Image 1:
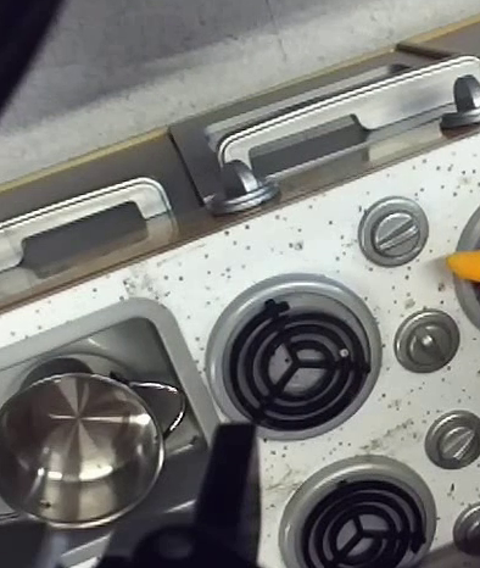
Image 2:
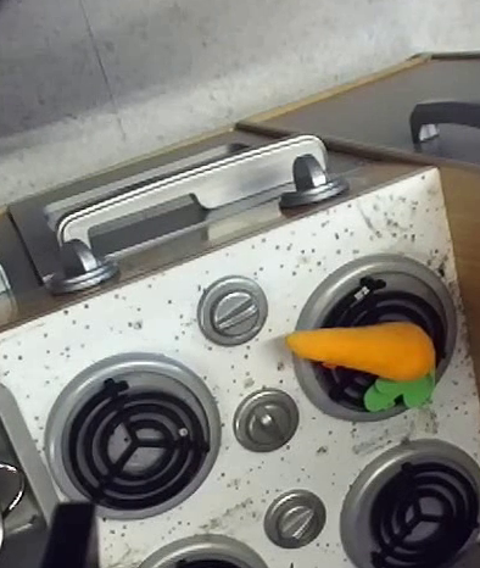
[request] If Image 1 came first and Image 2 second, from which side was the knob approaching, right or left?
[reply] right
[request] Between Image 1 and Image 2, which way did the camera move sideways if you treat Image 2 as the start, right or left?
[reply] left
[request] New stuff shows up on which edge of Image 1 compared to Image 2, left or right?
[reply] left
